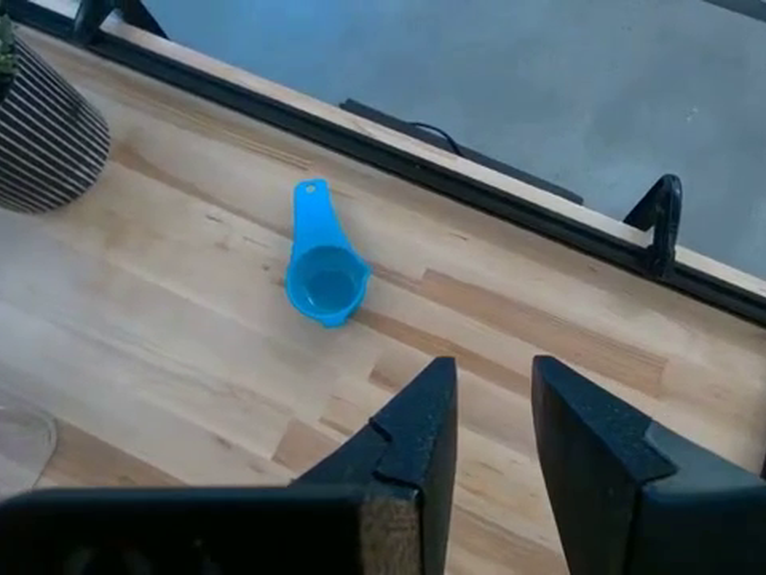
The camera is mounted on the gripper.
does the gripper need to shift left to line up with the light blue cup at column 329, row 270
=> yep
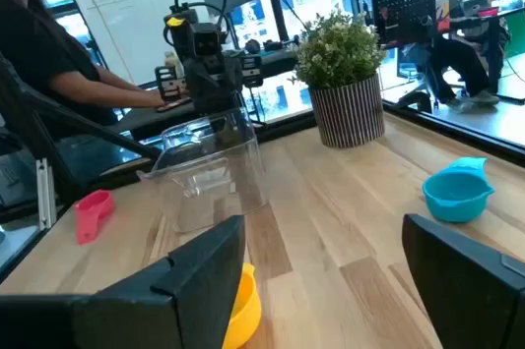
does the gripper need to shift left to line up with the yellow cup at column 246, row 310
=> yep
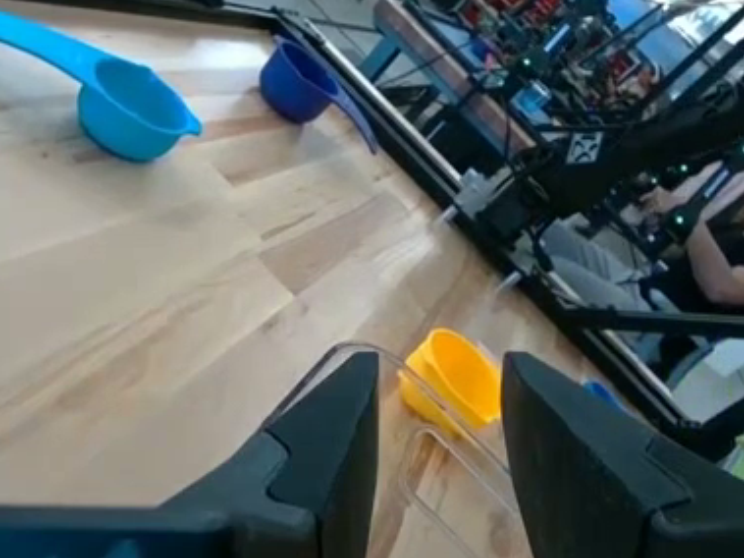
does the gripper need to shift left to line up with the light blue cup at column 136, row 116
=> yep
